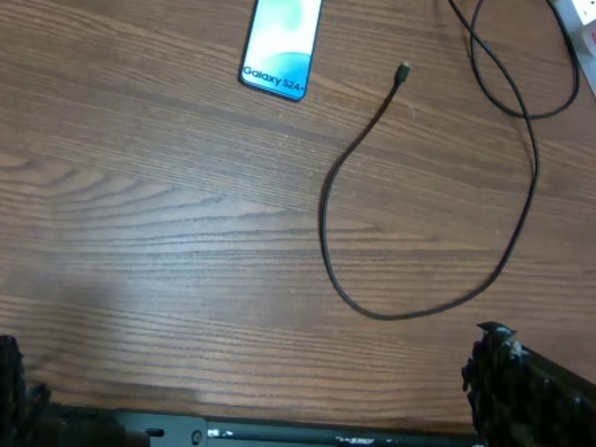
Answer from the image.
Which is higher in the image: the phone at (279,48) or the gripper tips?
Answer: the phone at (279,48)
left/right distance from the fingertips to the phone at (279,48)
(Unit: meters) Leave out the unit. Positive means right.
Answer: 0.049
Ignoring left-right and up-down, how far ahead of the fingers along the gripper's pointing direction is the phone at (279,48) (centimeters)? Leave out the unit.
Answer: 43.2
